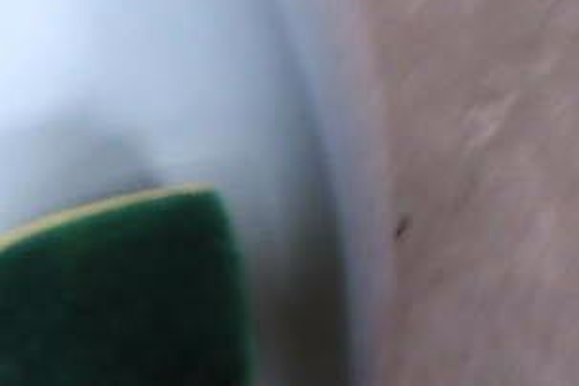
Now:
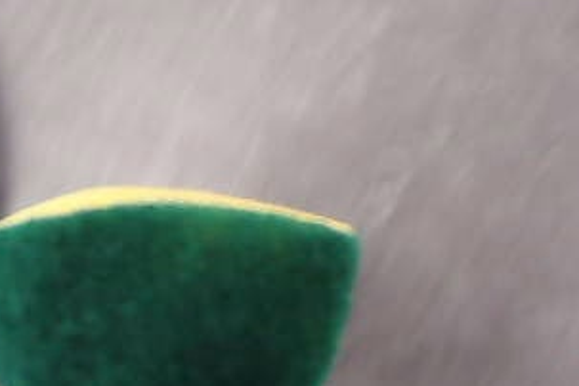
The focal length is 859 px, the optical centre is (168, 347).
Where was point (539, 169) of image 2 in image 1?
out of view
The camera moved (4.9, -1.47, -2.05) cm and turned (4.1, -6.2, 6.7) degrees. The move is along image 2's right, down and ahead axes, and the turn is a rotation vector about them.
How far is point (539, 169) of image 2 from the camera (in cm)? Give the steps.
Same point in image 1: out of view, so can't triangulate
Depth by eye ≈ 29.4 cm
